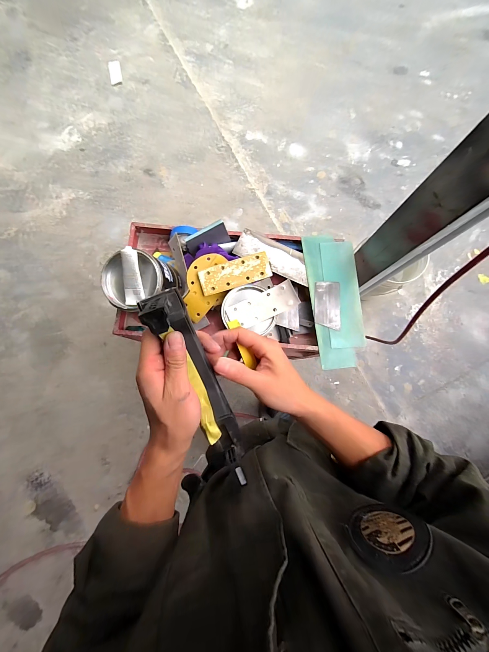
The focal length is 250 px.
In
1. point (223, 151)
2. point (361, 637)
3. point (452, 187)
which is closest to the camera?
point (361, 637)

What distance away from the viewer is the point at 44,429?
1.354m

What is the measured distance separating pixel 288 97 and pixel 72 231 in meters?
1.722

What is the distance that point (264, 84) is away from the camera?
5.779ft

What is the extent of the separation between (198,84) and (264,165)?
2.480 ft

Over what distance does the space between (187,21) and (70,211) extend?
65.67 inches

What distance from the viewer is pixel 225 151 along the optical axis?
163.8 centimetres

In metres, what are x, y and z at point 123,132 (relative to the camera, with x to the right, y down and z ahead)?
(-0.797, -1.272, 1.630)

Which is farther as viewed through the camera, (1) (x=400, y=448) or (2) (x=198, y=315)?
(2) (x=198, y=315)

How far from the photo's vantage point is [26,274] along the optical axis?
4.775 ft

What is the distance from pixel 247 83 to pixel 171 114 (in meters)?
0.599

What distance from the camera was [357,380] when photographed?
1411 mm

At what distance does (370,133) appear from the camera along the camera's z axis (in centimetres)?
168.2

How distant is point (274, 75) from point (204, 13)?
0.721 metres

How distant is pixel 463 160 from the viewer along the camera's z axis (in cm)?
40.1

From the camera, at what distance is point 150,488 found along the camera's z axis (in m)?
0.244

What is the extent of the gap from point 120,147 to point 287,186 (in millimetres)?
1110

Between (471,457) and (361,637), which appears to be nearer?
(361,637)

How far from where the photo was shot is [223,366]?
255mm

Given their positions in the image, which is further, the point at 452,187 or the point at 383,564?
the point at 452,187

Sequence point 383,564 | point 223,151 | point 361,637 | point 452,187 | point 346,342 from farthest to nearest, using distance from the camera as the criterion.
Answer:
point 223,151
point 346,342
point 452,187
point 383,564
point 361,637

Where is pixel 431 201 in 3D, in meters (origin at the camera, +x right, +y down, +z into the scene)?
(0.355, -0.235, 0.471)

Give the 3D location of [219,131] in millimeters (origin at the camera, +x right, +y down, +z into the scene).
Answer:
(-170, -1305, 1663)
